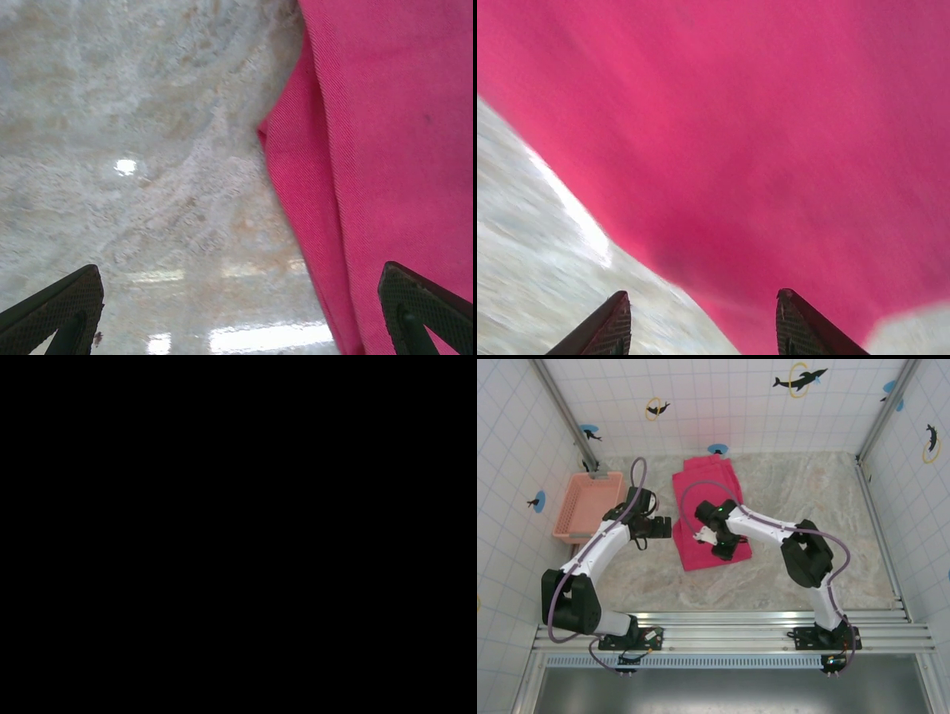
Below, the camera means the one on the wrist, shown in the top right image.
lateral and vertical fingertip move to the pants at pixel (758, 119) (m)	0.021 to the right / 0.046 up
the pants at pixel (758, 119) offset from the gripper tips along pointing direction (m)	0.047
